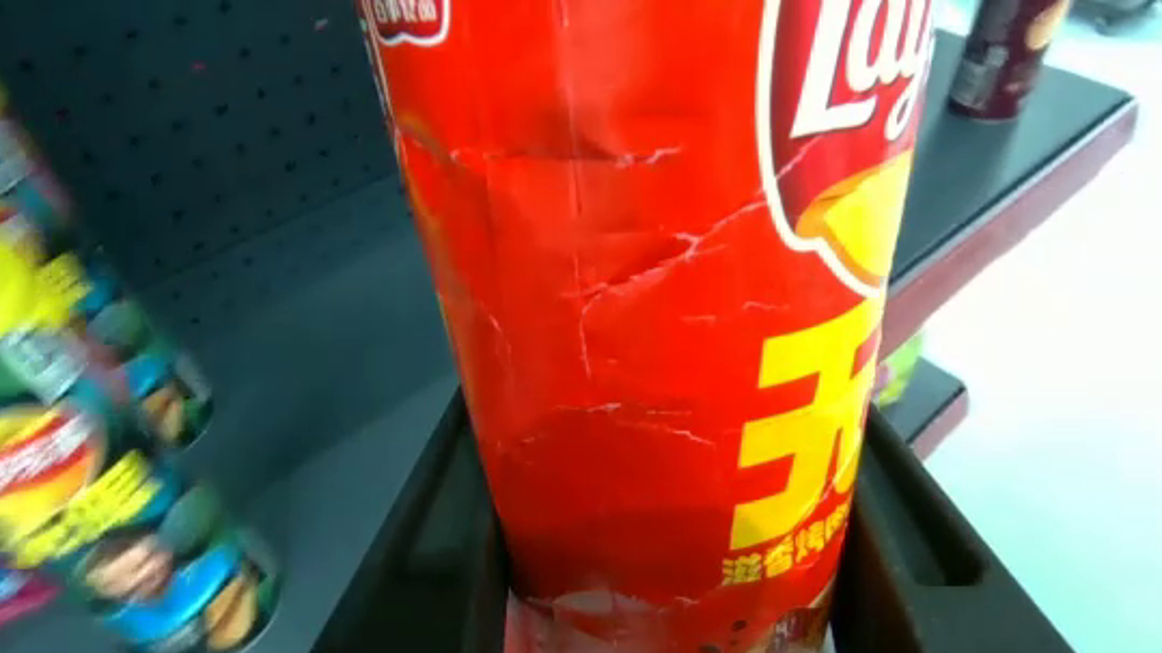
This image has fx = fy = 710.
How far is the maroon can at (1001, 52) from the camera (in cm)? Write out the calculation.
Physical span ≈ 6.1 cm
Endpoints: (969, 39), (1039, 67)
Apparent span = √((1039 − 969)² + (67 − 39)²) = 75 px
Distance from the camera = focal length × physical span ÷ apparent span = 710 × 6.1 ÷ 75 = 57.7 cm
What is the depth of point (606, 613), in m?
0.091
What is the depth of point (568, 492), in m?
0.081
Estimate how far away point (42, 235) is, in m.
0.319
